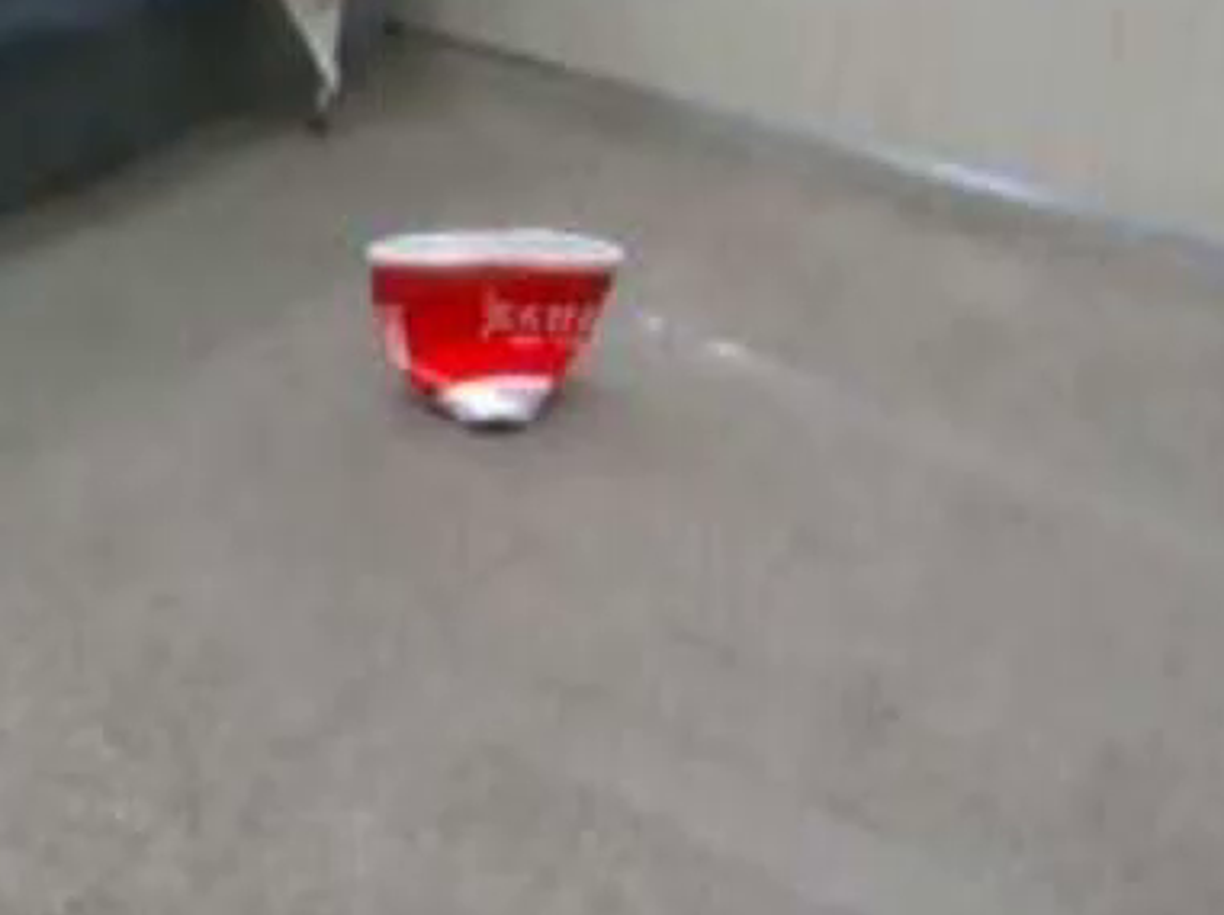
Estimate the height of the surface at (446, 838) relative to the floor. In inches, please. It's 0.0 in up.
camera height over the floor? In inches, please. It's 15.0 in up.
